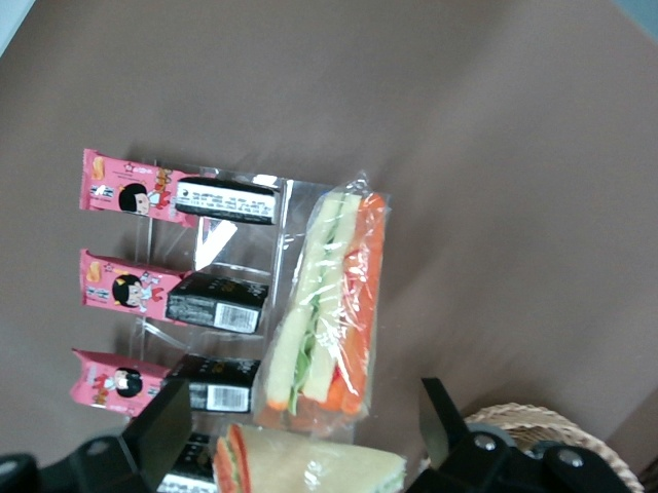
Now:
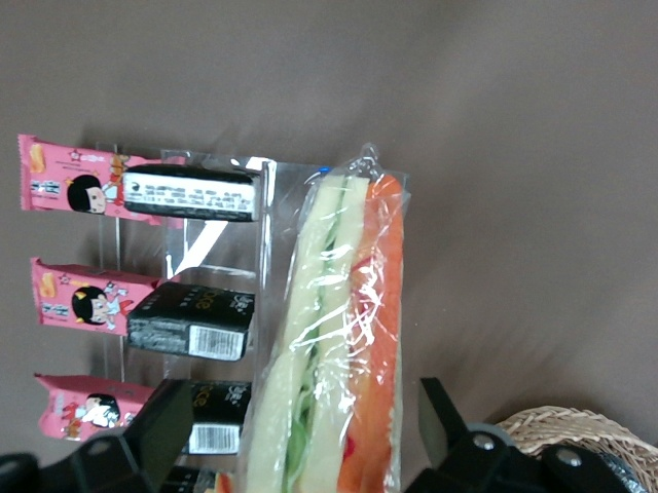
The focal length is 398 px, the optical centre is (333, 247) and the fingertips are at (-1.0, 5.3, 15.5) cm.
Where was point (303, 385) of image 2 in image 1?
[307, 330]
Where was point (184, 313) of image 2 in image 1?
[212, 294]
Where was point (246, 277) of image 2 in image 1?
[258, 274]
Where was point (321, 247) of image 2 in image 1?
[324, 241]
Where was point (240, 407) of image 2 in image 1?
[249, 375]
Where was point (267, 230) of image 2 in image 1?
[283, 232]
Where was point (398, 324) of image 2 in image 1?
[376, 297]
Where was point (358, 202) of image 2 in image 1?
[352, 212]
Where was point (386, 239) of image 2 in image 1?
[370, 238]
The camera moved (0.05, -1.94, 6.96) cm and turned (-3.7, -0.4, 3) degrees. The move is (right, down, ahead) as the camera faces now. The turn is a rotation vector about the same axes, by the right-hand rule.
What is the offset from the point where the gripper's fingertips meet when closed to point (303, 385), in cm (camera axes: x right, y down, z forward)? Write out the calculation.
Same point in image 1: (307, 330)
Lens distortion: small
Corrected for the turn = (307, 330) rotated by (3.7, 0.4, -3) degrees = (314, 305)
Shift in y = 305 - 385 = -80 px
Pixels from centre = 305 - 247 = 58 px
Depth = (focal length * move down - pixels from centre * move ahead) / shift = (398 * (-1.94) - 58 * 6.96) / (-80) = (-772.12 - 403.68) / (-80) = -1175.8 / (-80) = 14.7 cm
Right of the camera = (x - centre x) * depth / focal length = (303 - 333) * 14.7 / 398 = -1.1 cm
Down from the camera = (y - centre y) * depth / focal length = (385 - 247) * 14.7 / 398 = 5.1 cm
From the fingertips = (right, down, depth) - fingertips = (-1.1, 5.1, 14.7) - (-1.0, 5.3, 15.5) = (-0.1, -0.2, -0.8) cm
Between the fingers? yes
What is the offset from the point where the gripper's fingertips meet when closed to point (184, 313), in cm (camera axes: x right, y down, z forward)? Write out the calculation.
Same point in image 1: (212, 294)
Lens distortion: small
Corrected for the turn = (212, 294) rotated by (3.7, 0.4, -3) degrees = (218, 274)
Shift in y = 274 - 313 = -39 px
Pixels from centre = 274 - 247 = 27 px
Depth = (focal length * move down - pixels from centre * move ahead) / shift = (398 * (-1.94) - 27 * 6.96) / (-39) = (-772.12 - 187.92) / (-39) = -960.04 / (-39) = 24.6 cm
Right of the camera ~ -9.3 cm
Down from the camera ~ 4.2 cm
From the fingertips = (right, down, depth) - fingertips = (-9.3, 4.2, 24.6) - (-1.0, 5.3, 15.5) = (-8.3, -1.1, 9.1) cm
Between the fingers? no
